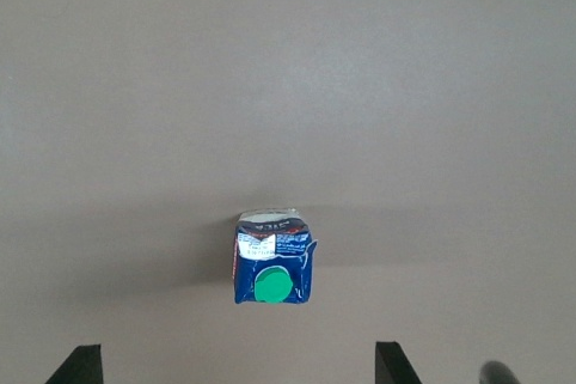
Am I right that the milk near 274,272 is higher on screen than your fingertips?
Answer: yes
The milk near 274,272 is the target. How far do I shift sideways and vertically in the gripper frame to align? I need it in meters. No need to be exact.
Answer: 0.02 m to the right; 0.05 m down
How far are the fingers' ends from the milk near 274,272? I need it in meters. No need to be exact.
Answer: 0.24 m
